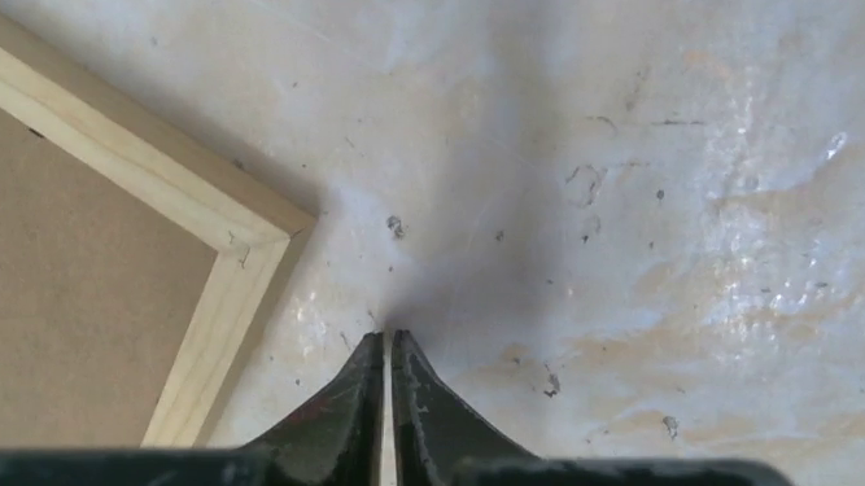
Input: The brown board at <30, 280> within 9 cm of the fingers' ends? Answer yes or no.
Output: no
